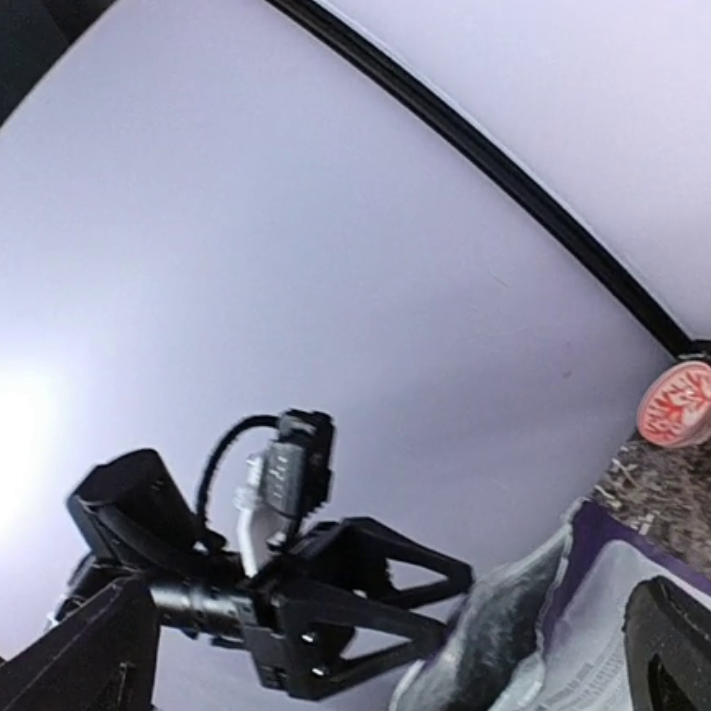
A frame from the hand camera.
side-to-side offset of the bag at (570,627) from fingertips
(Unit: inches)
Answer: That's 3.6 inches right.
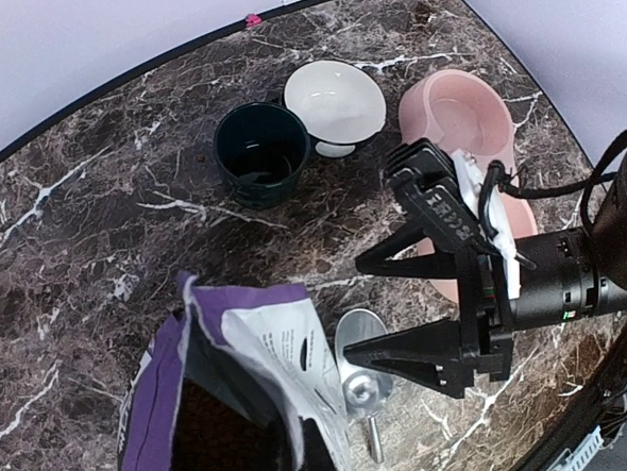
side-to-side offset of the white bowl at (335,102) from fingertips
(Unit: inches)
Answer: That's 2.1 inches right.
